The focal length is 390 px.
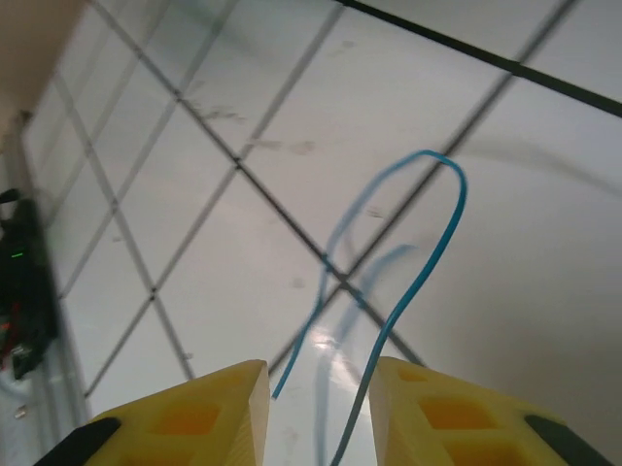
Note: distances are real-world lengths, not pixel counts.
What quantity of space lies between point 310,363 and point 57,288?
0.283m

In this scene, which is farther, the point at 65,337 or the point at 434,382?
the point at 65,337

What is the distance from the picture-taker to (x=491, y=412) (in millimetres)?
64

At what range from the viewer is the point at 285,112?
7.93 inches

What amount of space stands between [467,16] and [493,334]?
12.1 cm

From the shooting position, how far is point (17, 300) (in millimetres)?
345

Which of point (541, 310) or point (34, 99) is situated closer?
point (541, 310)

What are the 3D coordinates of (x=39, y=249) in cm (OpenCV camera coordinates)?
(-26.9, 1.2, 37.7)

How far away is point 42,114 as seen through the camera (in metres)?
0.474

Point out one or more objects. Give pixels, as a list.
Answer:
- blue cable (434, 259)

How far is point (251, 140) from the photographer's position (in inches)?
8.42

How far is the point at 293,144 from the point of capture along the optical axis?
0.192 m

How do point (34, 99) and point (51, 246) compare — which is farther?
point (34, 99)

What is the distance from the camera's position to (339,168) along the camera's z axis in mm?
172

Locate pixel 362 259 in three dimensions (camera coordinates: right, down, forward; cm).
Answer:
(2.1, 0.9, 15.5)

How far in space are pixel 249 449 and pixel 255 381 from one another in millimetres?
12

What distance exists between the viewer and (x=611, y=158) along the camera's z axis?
0.365ft

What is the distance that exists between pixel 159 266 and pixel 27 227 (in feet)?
0.841
